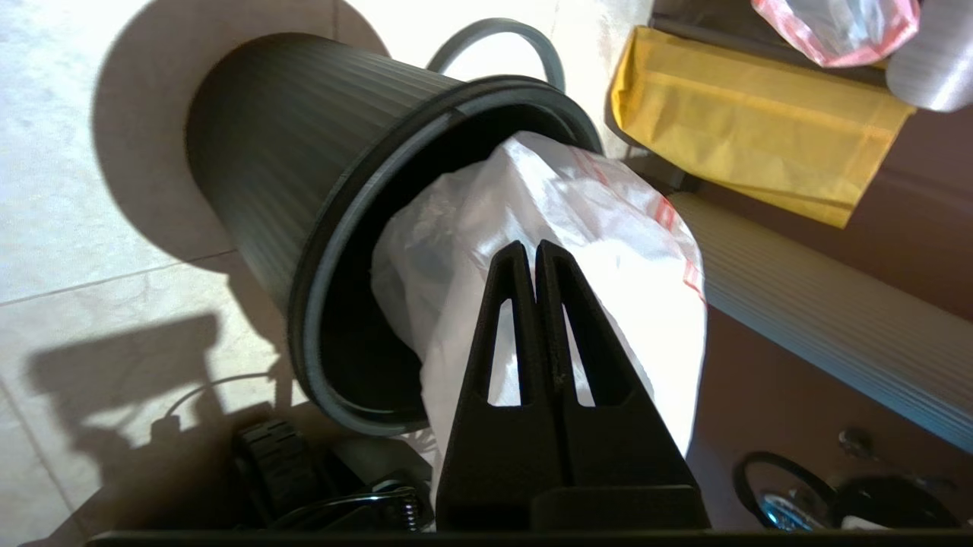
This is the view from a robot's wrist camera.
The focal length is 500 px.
Operator: What is the maximum extent of the big yellow bag? Answer in a sentence.
Robot: Measured along its longest side, the big yellow bag is about 367 mm.
Operator: Measure the width of the big yellow bag from the image. Answer in a sentence.
Robot: The estimated width of the big yellow bag is 177 mm.
Operator: Which one is farther, camera-wise: the big yellow bag or the dark bin? Answer in a sentence.
Robot: Ranking the big yellow bag and the dark bin by depth, the farther comes out as the big yellow bag.
